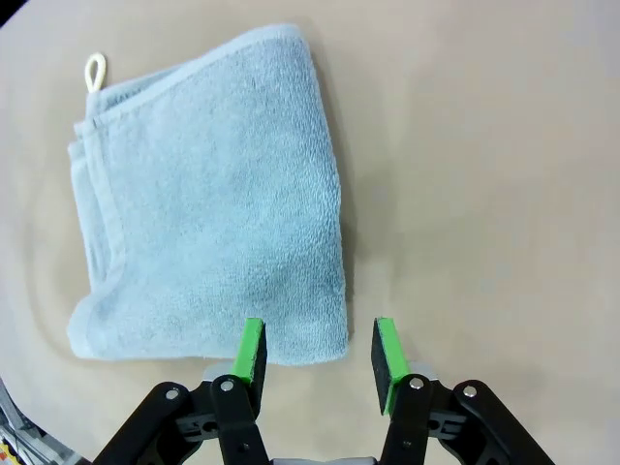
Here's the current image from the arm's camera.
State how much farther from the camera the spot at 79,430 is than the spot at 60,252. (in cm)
About 10.0 cm.
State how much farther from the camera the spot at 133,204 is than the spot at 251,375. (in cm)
About 9.0 cm.
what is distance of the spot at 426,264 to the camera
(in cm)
About 17.2 cm.
